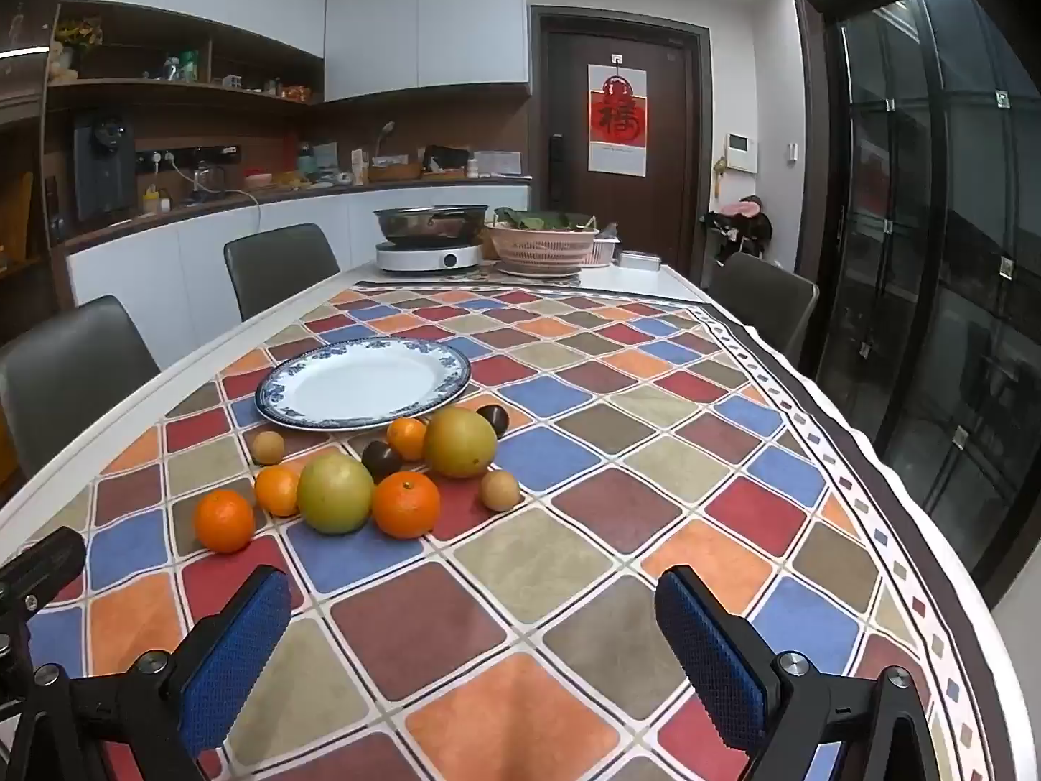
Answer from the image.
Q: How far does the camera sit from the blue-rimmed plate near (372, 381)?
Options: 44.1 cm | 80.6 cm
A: 44.1 cm
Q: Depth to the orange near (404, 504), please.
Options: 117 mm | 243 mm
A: 243 mm
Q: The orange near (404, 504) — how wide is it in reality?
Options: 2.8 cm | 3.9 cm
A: 3.9 cm
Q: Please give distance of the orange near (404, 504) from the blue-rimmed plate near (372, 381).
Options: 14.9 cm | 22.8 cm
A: 22.8 cm
